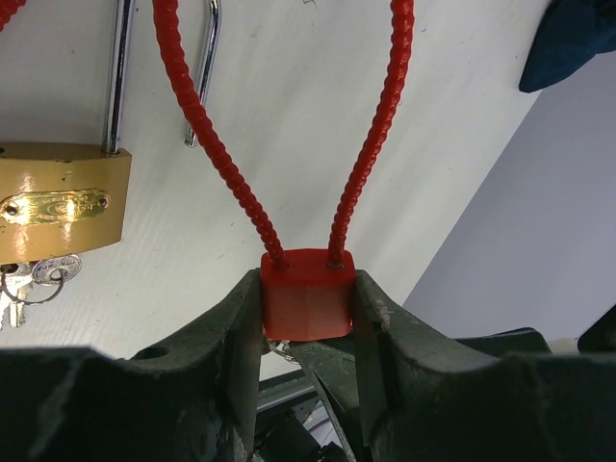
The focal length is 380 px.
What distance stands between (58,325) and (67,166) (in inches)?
3.86

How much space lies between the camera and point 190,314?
0.26 m

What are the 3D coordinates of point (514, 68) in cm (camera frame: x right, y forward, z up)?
(24.6, 45.6, 19.8)

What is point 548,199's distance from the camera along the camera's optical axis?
0.61 meters

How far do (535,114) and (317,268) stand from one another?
659 mm

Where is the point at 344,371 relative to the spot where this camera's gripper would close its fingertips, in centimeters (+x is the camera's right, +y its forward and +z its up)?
(1.5, 0.4, -3.8)

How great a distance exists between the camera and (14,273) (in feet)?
0.52

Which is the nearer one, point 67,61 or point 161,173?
point 67,61

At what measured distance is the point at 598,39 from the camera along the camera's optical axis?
0.42m

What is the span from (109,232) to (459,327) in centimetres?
61.6

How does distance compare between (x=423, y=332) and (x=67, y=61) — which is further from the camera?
(x=67, y=61)

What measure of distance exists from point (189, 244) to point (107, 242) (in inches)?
2.36

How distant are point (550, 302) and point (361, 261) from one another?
36.2 centimetres

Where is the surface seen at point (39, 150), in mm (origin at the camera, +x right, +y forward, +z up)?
(-104, 140, 30)

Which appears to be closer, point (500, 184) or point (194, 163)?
point (194, 163)

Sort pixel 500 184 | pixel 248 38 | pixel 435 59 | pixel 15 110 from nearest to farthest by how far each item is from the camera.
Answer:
pixel 15 110
pixel 248 38
pixel 435 59
pixel 500 184

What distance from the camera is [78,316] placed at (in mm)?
199

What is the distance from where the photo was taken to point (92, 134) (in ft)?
0.51

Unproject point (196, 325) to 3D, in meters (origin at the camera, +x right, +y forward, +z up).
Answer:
(-0.029, 0.092, -0.024)

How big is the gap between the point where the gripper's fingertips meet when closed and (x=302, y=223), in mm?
158

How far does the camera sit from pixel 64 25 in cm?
13.3

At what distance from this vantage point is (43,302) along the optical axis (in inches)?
6.93

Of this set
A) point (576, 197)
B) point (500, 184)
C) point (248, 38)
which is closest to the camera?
point (248, 38)

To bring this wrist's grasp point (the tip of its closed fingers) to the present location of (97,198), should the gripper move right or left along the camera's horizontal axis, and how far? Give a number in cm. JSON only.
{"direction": "left", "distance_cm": 8.9}

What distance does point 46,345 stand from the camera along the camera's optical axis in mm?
194

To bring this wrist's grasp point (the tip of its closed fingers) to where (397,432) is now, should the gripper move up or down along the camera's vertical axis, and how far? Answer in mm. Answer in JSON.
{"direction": "down", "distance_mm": 18}

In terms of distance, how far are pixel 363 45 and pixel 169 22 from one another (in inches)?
7.22
